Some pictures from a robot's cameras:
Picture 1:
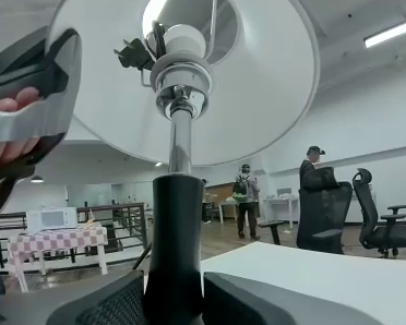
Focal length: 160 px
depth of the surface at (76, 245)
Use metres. 1.18 m
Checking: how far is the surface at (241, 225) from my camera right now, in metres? 3.32 m
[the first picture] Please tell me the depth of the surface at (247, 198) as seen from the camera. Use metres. 3.27 m
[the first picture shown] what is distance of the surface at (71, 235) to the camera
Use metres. 1.18 m
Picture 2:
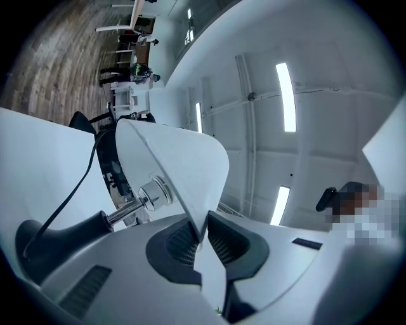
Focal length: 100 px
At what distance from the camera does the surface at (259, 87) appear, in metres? 1.82 m
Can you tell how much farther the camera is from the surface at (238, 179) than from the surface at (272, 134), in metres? 0.98 m
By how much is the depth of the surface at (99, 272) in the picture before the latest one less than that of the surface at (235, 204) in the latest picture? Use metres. 1.50 m
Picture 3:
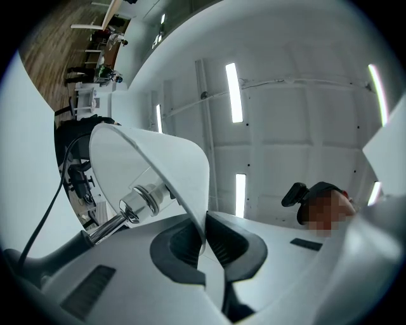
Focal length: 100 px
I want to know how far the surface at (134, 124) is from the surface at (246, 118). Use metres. 4.01 m
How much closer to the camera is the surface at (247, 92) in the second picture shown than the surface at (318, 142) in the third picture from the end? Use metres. 1.46 m
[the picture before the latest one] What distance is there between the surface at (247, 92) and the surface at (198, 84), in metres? 2.05 m
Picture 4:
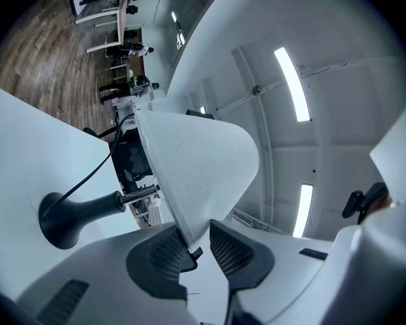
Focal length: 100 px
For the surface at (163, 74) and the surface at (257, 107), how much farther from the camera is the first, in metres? 0.81 m
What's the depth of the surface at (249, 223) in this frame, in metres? 2.69 m
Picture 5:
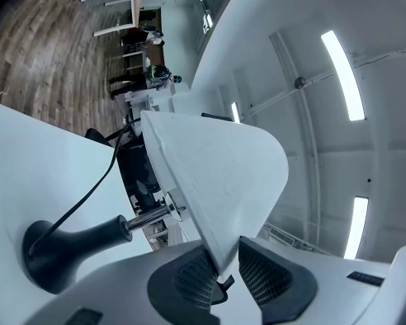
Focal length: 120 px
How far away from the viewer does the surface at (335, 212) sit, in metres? 1.47 m
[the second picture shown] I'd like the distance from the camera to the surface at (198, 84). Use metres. 3.04 m
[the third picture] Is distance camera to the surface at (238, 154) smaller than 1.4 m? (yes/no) no
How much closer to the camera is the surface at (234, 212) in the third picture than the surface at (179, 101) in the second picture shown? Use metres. 0.79 m
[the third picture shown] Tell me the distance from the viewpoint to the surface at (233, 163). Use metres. 2.58 m
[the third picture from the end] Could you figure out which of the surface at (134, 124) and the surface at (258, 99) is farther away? the surface at (134, 124)
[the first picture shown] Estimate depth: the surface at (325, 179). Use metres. 1.16 m
